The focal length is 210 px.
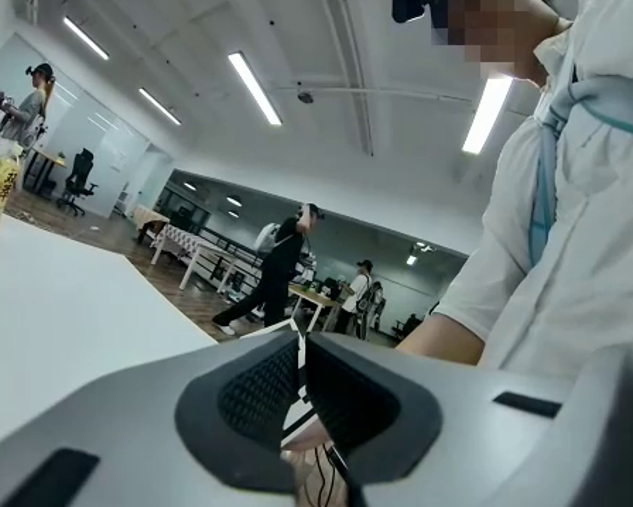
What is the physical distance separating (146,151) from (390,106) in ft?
18.876

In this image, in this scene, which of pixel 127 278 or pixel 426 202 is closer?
pixel 127 278

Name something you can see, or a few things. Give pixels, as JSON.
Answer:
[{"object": "white sleeve", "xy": [499, 256]}]

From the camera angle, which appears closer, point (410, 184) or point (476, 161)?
point (476, 161)

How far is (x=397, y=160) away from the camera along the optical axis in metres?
3.127

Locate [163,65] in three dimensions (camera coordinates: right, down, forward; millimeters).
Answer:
(-2962, -3623, 2612)

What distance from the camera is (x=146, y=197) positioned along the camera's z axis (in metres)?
4.540

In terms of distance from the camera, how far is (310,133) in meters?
3.475

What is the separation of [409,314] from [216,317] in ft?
12.861

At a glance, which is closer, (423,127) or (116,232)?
(423,127)

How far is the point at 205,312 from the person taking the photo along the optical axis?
2.369 metres

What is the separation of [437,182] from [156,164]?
6521 millimetres

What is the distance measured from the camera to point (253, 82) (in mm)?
1874

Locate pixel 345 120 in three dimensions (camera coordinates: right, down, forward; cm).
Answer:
(46.7, -201.0, 287.4)

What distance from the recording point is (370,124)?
2665mm

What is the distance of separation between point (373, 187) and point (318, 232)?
2.010 metres

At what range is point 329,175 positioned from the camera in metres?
3.444

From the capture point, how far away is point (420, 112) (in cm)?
217.2
